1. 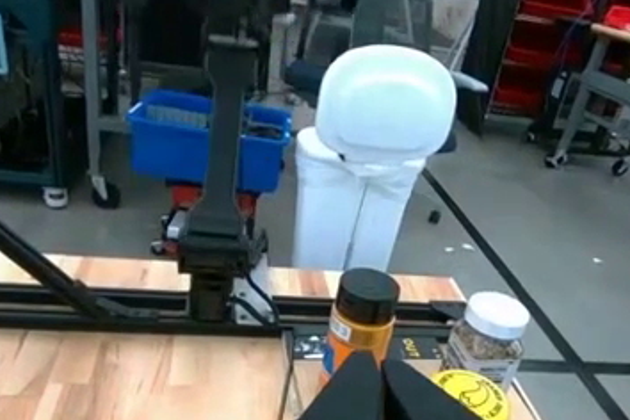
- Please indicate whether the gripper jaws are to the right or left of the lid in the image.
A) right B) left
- B
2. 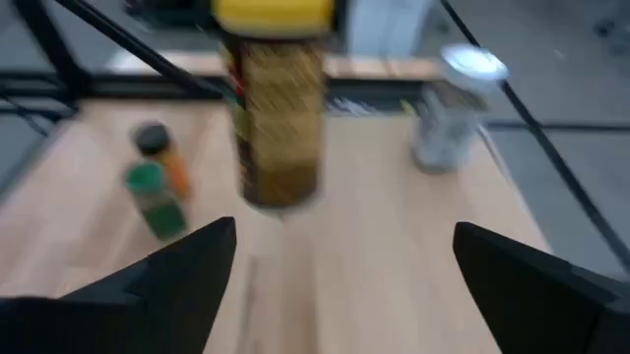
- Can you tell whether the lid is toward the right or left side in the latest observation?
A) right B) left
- B
